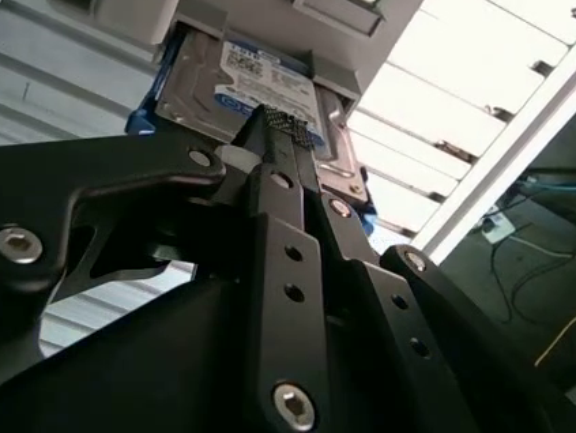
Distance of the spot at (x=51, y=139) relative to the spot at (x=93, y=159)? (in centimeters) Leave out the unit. 33.5
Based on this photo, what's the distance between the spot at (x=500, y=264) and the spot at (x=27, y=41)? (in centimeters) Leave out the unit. 145.7
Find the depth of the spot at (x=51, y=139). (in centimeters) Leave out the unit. 39.1
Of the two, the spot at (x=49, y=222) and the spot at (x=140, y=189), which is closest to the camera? spot at (x=49, y=222)
